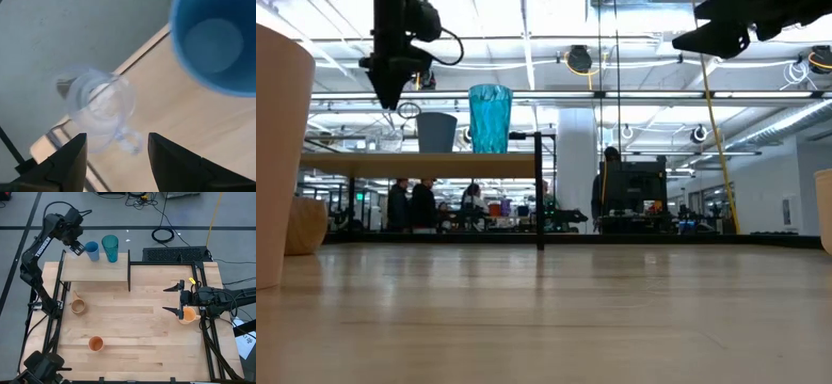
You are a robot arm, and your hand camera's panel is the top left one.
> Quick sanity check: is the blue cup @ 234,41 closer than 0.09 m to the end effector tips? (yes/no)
No.
